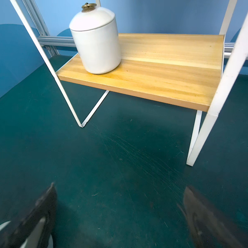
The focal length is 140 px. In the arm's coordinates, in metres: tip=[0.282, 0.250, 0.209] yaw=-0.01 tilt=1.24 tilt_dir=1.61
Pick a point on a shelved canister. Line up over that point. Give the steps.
Shelved canister: pixel (96, 43)
Where the gripper would land: (136, 236)
Offset right in the picture ~ -0.032 m
Offset up in the picture ~ 0.207 m
Picture right, in the arm's axes = (cos(yaw), sin(yaw)) = (cos(-0.01), sin(-0.01)) = (1.000, -0.010)
Picture up, in the arm's axes = (-sin(yaw), cos(yaw)) = (0.010, 1.000)
Move = offset right * picture right + offset up * picture up = -0.032 * (1.000, -0.010) + 0.207 * (0.010, 1.000) = (-0.030, 0.207) m
New position = tip + move = (0.282, 0.250) + (-0.030, 0.207) = (0.252, 0.457) m
Distance to move = sqrt((-0.030)**2 + 0.207**2) = 0.209 m
Lined up before the move (within 0.02 m)? 0.209 >= 0.02, so no
